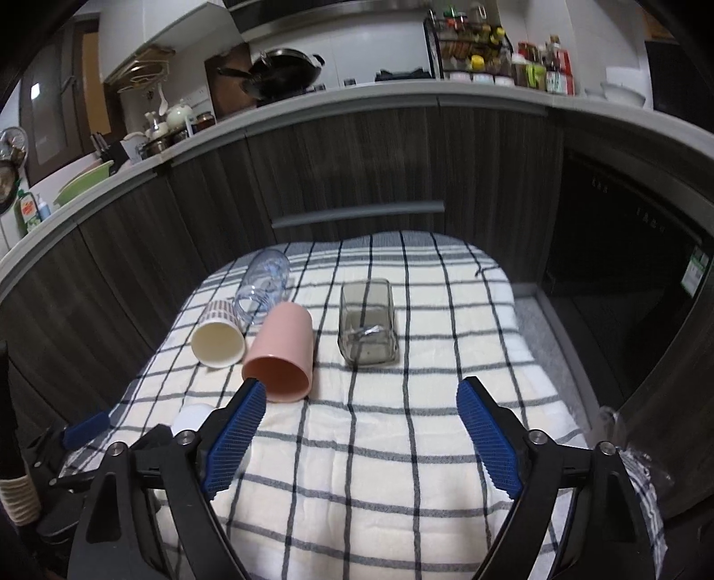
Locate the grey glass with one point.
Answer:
(367,324)

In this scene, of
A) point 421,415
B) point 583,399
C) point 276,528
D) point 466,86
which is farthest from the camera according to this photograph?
point 583,399

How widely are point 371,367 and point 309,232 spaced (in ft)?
2.376

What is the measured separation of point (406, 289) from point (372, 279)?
0.199 feet

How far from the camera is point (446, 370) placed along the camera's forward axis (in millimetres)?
291

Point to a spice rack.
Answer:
(469, 45)

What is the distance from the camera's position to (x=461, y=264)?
44.2cm

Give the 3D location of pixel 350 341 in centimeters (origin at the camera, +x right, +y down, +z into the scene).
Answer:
(-1.1, 3.7, 29.2)

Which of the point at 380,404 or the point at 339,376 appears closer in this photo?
the point at 380,404

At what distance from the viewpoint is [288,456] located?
235 millimetres

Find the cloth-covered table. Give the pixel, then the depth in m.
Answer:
[446, 446], 0.224 m

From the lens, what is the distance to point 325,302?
417mm

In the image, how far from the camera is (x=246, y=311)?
37.9 cm

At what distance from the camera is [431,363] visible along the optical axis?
11.91 inches

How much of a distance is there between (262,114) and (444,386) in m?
0.849

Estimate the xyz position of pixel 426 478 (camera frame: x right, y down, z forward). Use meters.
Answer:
(0.057, 0.151, 0.203)

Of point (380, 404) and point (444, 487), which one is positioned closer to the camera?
point (444, 487)

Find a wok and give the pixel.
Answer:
(286, 72)

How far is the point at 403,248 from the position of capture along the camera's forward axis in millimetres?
505

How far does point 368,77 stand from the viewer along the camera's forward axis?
956 mm

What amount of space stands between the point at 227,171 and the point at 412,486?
99.0cm
